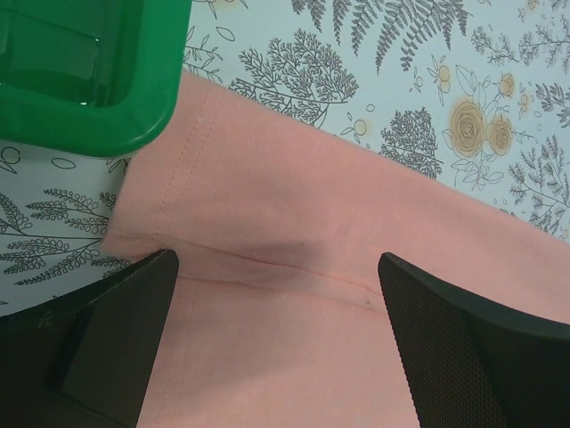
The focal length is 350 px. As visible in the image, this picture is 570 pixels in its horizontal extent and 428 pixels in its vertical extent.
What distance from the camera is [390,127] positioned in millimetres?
210

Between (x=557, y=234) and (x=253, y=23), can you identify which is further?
(x=557, y=234)

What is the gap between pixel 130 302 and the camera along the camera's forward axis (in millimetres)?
106

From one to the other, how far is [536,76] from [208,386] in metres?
0.331

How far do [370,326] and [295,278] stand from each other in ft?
0.222

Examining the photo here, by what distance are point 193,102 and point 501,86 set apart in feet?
0.774

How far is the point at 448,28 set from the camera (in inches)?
8.90

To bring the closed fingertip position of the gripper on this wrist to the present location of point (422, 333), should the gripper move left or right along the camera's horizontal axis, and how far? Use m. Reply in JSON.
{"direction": "right", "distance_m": 0.045}

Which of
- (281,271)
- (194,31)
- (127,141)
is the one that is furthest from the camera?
(281,271)

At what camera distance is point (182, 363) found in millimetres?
161

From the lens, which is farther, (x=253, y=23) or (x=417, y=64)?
(x=417, y=64)

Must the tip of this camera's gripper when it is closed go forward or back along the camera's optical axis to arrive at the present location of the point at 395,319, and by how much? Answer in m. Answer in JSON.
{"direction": "back", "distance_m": 0.022}

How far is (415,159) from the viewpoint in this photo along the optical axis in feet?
0.727

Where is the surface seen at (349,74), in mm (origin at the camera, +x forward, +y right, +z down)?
(192, 40, -79)

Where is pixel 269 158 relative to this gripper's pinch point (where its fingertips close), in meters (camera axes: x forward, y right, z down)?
(0.019, -0.003, -0.046)

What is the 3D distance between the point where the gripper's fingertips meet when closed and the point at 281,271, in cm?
3.5

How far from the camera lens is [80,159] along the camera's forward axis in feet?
0.445

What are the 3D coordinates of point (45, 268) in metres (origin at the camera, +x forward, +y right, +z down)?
(0.133, -0.090, 0.020)

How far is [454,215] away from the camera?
0.242 m

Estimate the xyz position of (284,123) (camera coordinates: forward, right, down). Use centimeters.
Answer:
(17.3, 0.3, -4.6)

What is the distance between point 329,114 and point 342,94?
0.014 m

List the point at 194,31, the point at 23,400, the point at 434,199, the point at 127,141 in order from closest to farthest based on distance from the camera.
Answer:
the point at 23,400 → the point at 127,141 → the point at 194,31 → the point at 434,199

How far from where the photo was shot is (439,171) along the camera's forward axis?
0.233 metres

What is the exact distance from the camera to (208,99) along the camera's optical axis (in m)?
0.152

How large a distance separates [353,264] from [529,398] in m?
0.142

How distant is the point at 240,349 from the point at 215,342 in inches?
0.55

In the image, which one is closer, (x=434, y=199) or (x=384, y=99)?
(x=384, y=99)
